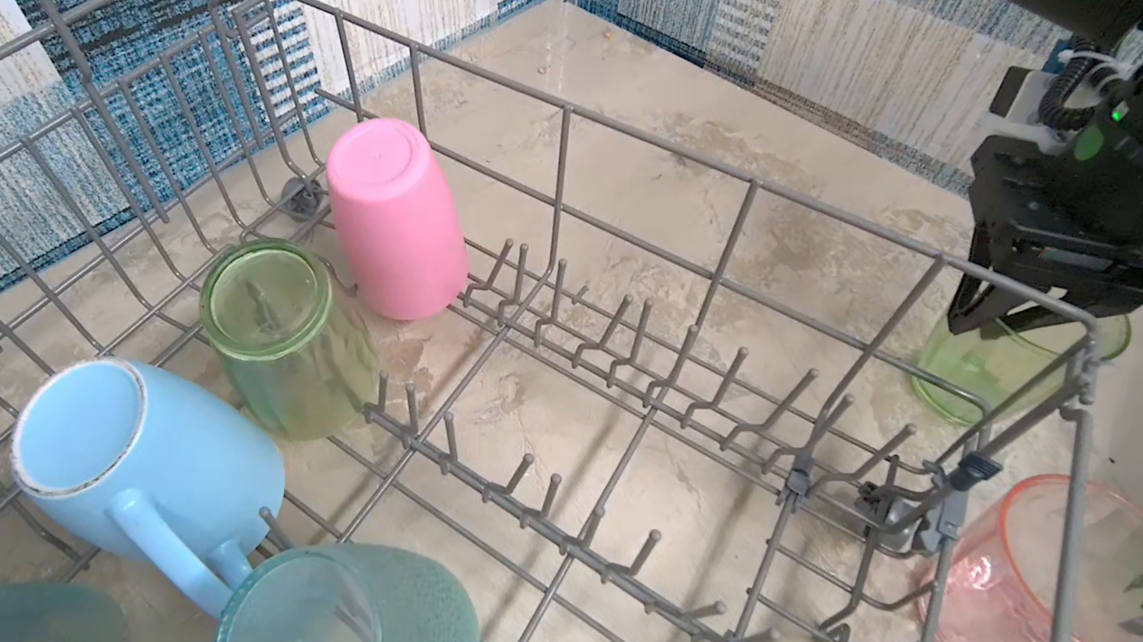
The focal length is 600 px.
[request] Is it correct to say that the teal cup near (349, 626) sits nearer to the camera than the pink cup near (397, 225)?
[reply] yes
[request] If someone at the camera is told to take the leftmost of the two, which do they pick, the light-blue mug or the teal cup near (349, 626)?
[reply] the light-blue mug
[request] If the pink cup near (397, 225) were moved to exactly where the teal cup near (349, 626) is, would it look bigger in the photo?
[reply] yes
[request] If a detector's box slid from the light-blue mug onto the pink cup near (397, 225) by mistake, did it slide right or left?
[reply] right
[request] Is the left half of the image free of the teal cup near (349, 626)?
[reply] no
